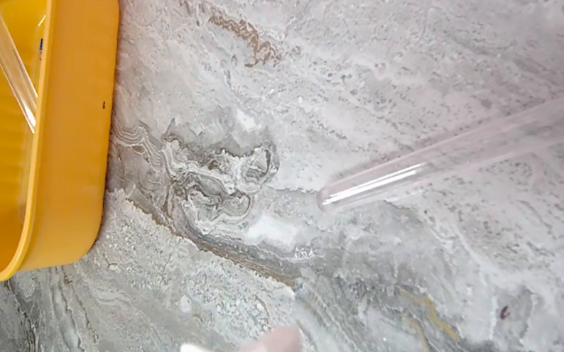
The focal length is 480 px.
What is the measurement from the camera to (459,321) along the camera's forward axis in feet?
0.673

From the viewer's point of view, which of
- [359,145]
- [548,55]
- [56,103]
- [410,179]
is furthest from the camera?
[56,103]

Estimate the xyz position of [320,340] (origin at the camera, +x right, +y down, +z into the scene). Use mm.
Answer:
(18, 77, 243)

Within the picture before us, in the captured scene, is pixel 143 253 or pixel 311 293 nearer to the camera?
pixel 311 293

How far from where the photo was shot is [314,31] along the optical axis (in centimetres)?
26.3

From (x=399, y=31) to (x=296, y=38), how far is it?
0.061 metres

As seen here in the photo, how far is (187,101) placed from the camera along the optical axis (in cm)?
32.0

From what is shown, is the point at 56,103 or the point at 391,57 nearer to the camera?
the point at 391,57

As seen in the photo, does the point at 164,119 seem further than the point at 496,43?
Yes

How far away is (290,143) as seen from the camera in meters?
0.266

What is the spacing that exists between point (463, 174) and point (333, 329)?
9.3 cm

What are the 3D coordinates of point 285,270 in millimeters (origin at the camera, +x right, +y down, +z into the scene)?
(1, 47, 259)

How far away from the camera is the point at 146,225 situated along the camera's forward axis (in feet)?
1.095

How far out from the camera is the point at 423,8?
0.745ft

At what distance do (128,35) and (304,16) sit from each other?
169mm

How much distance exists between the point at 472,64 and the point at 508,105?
23mm

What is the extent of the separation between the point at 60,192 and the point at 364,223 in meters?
0.216

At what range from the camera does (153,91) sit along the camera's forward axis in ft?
1.128

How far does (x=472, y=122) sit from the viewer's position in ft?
0.691

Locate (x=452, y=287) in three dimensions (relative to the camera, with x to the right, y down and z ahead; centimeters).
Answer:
(7.1, 4.4, 20.8)

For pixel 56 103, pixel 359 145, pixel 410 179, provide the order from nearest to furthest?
pixel 410 179, pixel 359 145, pixel 56 103

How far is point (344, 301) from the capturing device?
0.237 m

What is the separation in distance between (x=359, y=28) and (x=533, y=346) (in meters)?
0.153
